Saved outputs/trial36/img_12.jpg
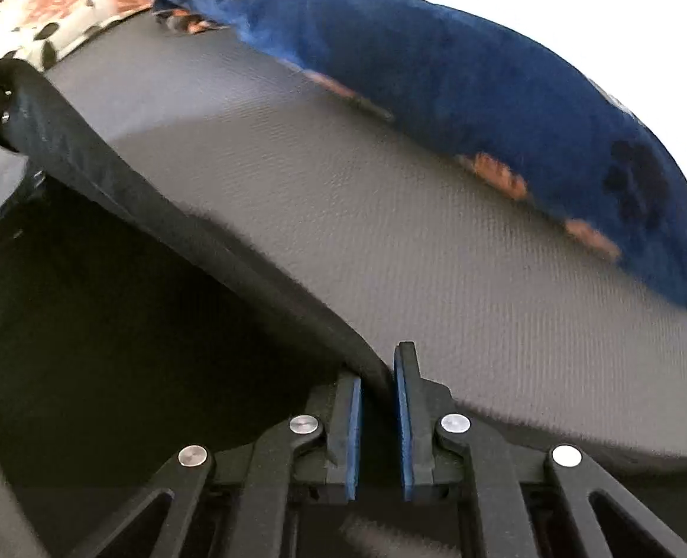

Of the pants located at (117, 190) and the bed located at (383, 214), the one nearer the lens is the pants.
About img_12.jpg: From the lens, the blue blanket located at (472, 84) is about 23.9 centimeters away.
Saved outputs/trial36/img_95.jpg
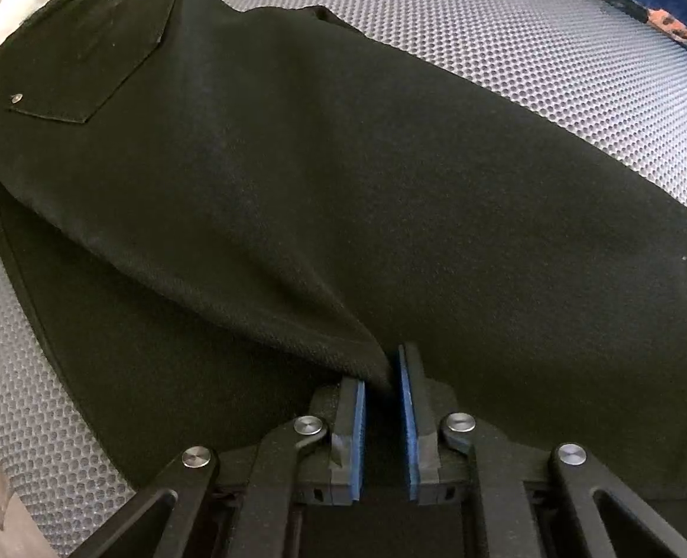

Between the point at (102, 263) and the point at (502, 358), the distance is 16.8 centimeters.
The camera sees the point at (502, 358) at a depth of 11.7 centimeters.
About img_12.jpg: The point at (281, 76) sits 35.4 centimeters from the camera.
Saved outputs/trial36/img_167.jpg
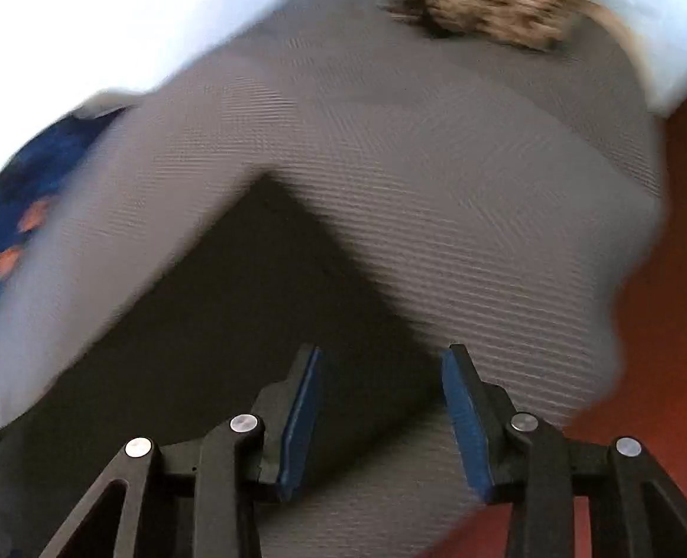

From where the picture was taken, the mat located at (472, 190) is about 19.5 centimeters away.
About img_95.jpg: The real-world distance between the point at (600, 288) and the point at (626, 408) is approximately 5.2 centimeters.
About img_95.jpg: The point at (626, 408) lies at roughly 10.6 centimeters from the camera.
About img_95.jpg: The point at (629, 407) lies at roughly 10.6 centimeters from the camera.
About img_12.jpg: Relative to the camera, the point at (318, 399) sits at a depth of 9.8 centimeters.
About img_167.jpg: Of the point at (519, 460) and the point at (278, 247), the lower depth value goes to the point at (519, 460).
